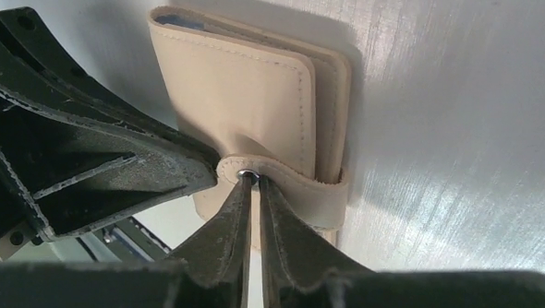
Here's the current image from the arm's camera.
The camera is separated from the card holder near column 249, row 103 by 13.2 centimeters.
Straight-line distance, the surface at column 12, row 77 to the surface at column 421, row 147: 15.3 centimeters.
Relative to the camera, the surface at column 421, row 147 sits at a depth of 10.7 centimeters.
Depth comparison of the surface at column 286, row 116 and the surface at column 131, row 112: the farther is the surface at column 131, row 112.
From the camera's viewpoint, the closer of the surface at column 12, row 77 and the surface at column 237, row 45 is the surface at column 237, row 45.
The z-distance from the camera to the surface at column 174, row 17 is 13.7 centimeters.
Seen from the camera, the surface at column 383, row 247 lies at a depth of 14.2 centimeters.
